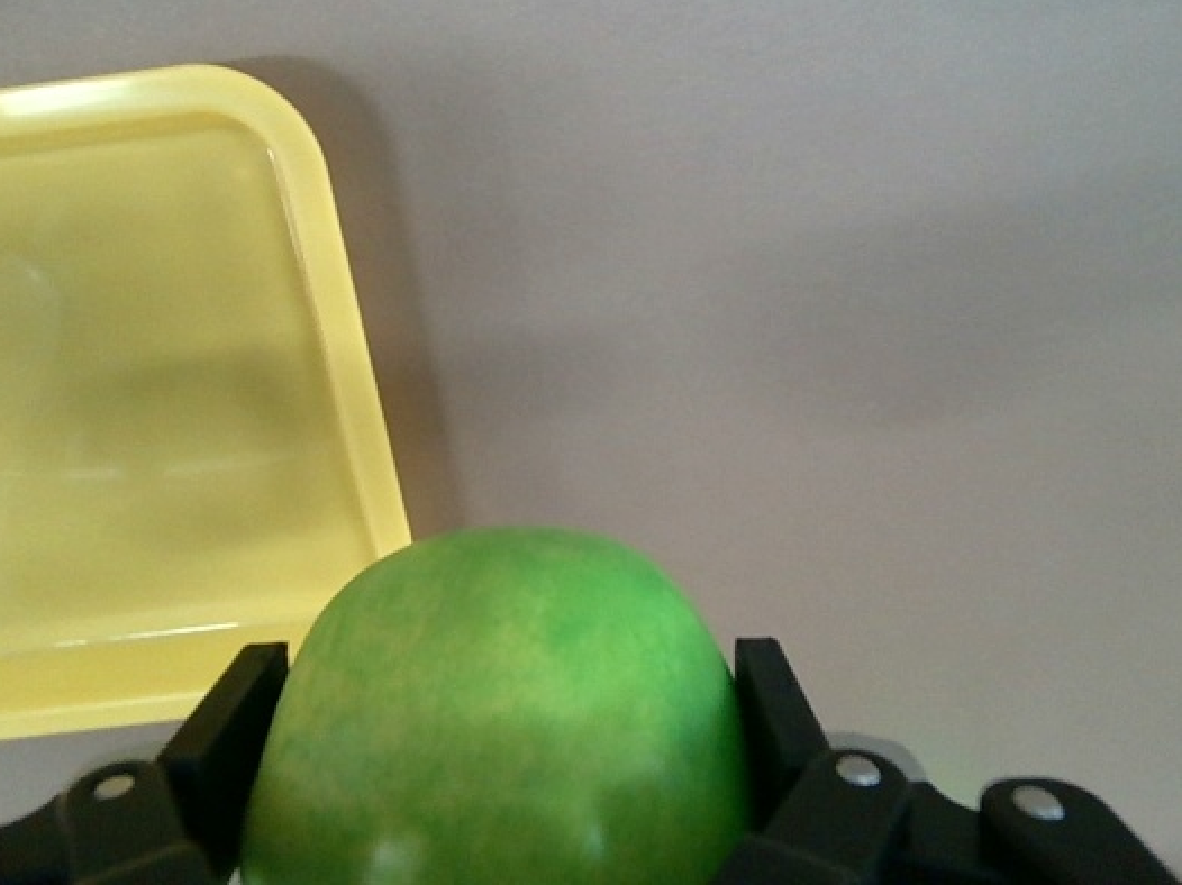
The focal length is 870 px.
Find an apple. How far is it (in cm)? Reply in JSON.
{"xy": [506, 706], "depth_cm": 11.2}
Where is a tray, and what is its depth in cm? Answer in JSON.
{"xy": [122, 468], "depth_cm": 35.2}
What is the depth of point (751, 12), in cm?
29.3
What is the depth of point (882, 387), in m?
0.354
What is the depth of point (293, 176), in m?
0.279
